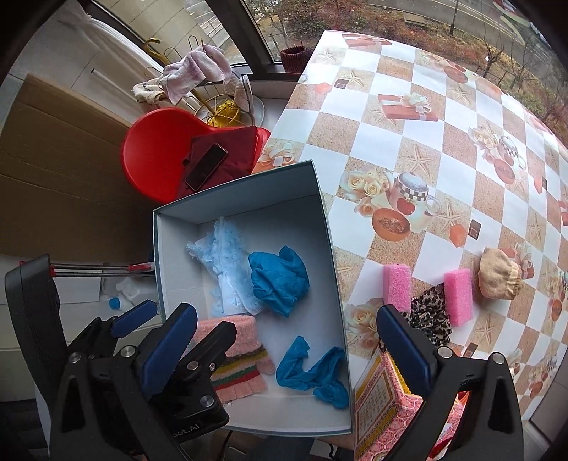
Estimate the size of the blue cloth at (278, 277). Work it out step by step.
True span: about 7.2 cm
Endpoints: (274, 254), (287, 317)
Span in the image = sqrt((287 - 274)^2 + (317 - 254)^2) = 64 px
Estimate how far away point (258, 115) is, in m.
0.945
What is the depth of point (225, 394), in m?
0.249
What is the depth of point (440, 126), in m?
0.244
